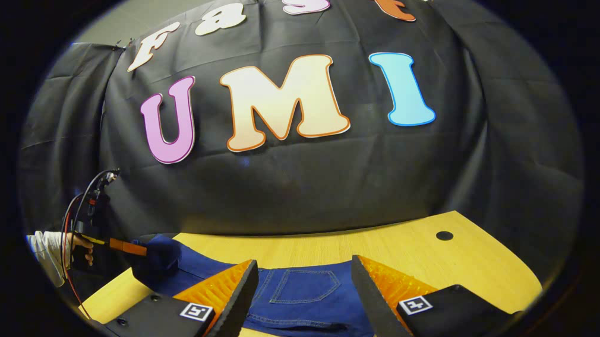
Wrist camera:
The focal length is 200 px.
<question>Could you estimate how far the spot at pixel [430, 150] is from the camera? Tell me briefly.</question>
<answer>Its depth is about 49.2 cm.</answer>
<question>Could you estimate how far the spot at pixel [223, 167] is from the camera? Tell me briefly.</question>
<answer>Its depth is about 55.7 cm.</answer>
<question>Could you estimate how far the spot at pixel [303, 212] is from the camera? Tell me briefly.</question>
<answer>Its depth is about 58.0 cm.</answer>
